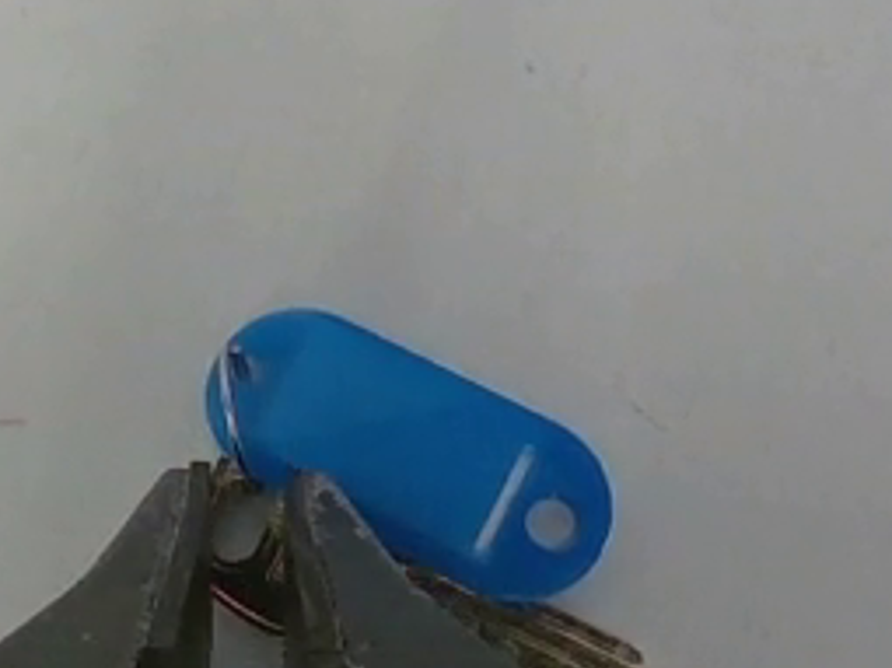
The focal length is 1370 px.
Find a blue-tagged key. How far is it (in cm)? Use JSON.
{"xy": [473, 484], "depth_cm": 15.2}
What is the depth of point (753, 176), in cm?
16.4
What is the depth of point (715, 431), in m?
0.16
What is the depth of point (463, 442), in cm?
15.4
